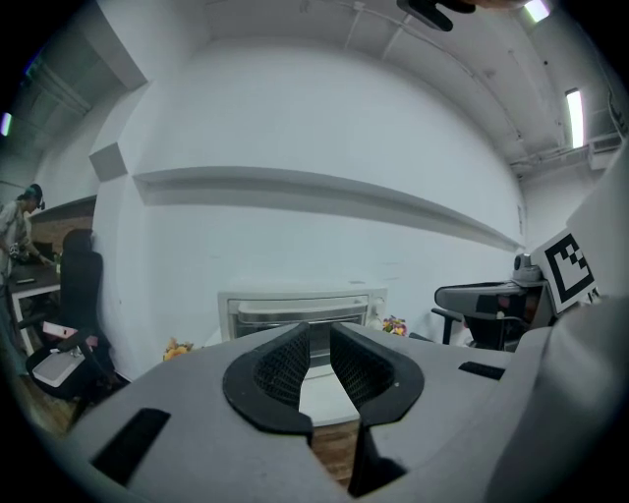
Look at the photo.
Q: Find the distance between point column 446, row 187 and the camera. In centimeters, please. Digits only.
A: 84.9
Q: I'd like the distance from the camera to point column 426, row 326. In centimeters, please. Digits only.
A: 99.6
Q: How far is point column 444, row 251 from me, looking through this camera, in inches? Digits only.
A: 40.5
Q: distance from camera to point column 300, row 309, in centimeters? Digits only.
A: 28.7
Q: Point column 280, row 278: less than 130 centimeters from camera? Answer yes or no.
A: Yes.
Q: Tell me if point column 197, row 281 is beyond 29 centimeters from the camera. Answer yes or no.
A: Yes.
